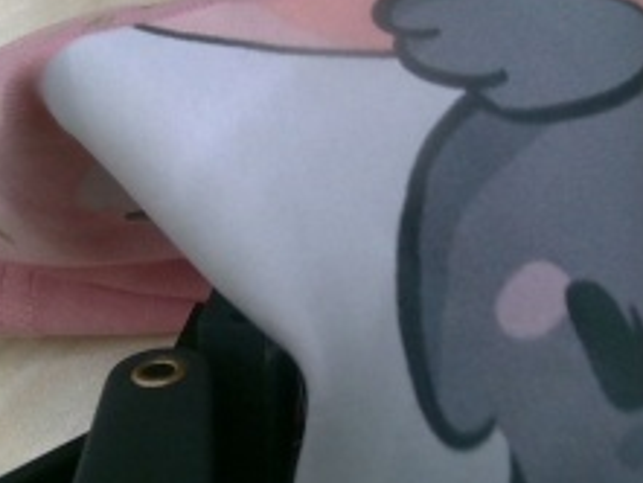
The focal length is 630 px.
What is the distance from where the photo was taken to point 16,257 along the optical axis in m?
0.121

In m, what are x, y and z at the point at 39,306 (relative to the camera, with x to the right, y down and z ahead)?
(-0.061, 0.014, 0.139)

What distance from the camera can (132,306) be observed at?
13.7 cm

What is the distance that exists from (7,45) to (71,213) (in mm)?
104

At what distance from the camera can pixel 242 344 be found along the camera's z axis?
0.081m

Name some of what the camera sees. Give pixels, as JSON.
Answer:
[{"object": "pink printed cloth", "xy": [333, 170]}]

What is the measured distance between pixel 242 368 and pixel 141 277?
5.5 cm

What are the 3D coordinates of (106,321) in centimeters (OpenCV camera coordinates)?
(-4.8, 1.8, 14.1)

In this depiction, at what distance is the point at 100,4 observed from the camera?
0.632ft

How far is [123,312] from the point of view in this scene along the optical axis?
138mm

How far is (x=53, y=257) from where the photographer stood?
0.364ft

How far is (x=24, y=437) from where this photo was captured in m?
0.137

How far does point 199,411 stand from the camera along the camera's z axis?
0.070 m
